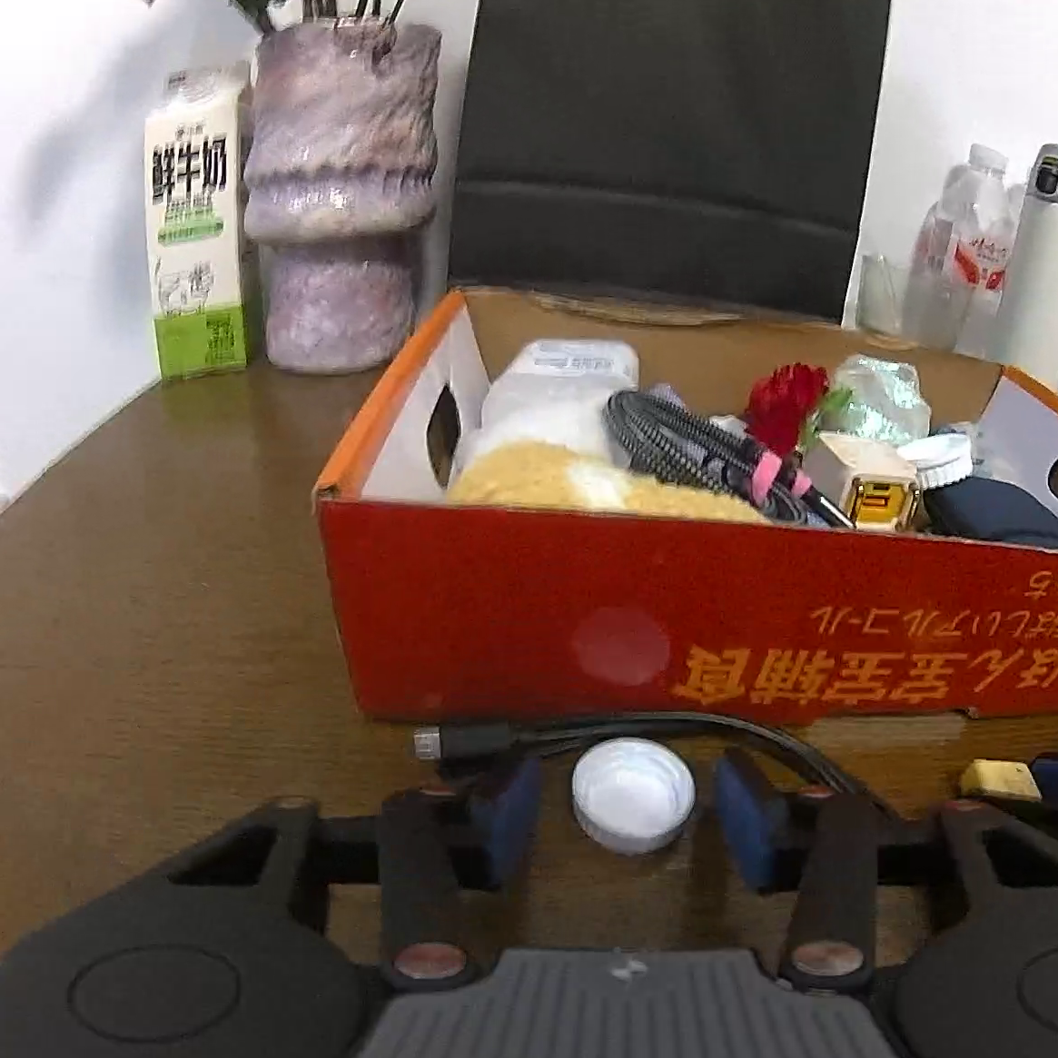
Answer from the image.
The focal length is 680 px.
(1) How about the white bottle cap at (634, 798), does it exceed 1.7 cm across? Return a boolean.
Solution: true
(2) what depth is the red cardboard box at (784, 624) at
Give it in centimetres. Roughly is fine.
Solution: Depth: 16 cm.
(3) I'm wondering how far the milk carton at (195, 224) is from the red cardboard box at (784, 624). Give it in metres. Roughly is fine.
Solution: Somewhere around 0.45 m.
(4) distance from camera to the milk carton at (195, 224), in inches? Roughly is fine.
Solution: About 13 in.
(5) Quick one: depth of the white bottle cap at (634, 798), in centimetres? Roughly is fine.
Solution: It's about 16 cm away.
